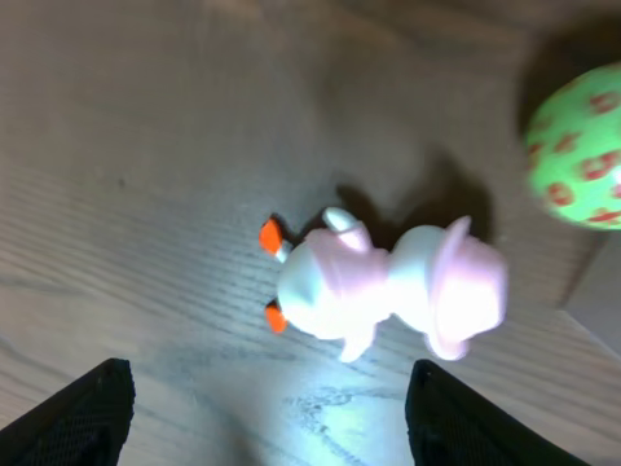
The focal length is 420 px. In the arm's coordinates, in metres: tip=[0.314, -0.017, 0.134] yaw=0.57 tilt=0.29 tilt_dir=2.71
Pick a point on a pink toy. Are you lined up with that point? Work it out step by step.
Pink toy: pixel (349, 284)
Where the gripper would land: (297, 255)
Gap right in the picture ≈ 0.025 m
Gap up in the picture ≈ -0.010 m
Picture right, in the arm's axes = (cos(yaw), sin(yaw)) = (cos(0.57), sin(0.57)) = (0.842, 0.540)
Picture up, in the arm's axes = (-sin(yaw), cos(yaw)) = (-0.540, 0.842)
Move = gap right × picture right + gap up × picture up = 0.025 × (0.842, 0.540) + (-0.010) × (-0.540, 0.842) = (0.026, 0.005) m
Target = tip + move = (0.314, -0.017) + (0.026, 0.005) = (0.340, -0.012) m
Length of the move = √(0.026² + 0.005²) = 0.026 m
Lined up (within 0.02 m)? 0.026 ≥ 0.02, so no
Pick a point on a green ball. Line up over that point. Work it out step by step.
Green ball: pixel (599, 133)
Where the gripper would land: (297, 255)
Gap right in the picture ≈ 0.110 m
Gap up in the picture ≈ 0.057 m
Picture right, in the arm's axes = (cos(yaw), sin(yaw)) = (cos(0.57), sin(0.57)) = (0.842, 0.540)
Picture up, in the arm's axes = (-sin(yaw), cos(yaw)) = (-0.540, 0.842)
Move = gap right × picture right + gap up × picture up = 0.110 × (0.842, 0.540) + 0.057 × (-0.540, 0.842) = (0.062, 0.107) m
Target = tip + move = (0.314, -0.017) + (0.062, 0.107) = (0.376, 0.090) m
Length of the move = √(0.062² + 0.107²) = 0.124 m
Lined up already (within 0.02 m)? 0.124 ≥ 0.02, so no
